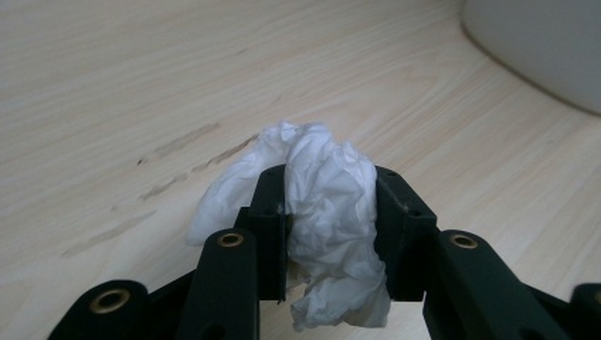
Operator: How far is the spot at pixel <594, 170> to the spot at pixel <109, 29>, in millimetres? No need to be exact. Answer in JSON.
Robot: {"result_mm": 393}
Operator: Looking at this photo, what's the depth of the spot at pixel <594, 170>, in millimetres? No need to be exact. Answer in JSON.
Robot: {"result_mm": 227}
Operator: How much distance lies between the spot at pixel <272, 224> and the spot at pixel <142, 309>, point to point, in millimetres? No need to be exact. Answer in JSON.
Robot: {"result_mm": 32}
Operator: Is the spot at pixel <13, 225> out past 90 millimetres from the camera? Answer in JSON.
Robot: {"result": true}
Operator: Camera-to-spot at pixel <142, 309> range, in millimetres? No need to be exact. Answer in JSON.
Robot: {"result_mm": 55}
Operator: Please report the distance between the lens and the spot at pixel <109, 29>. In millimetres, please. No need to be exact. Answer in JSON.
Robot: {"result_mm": 250}
